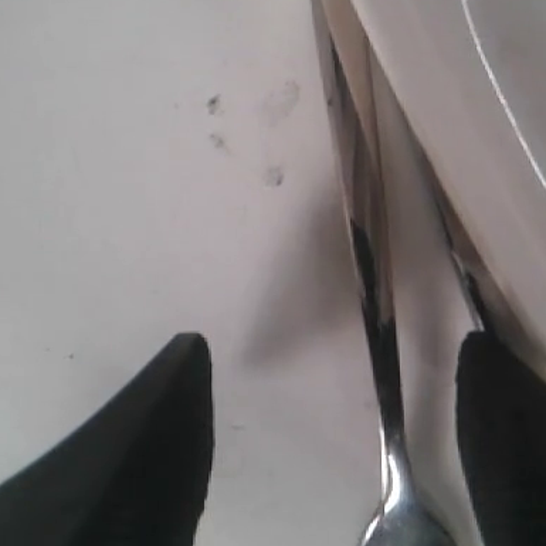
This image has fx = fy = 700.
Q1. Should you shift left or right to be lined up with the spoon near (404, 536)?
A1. right

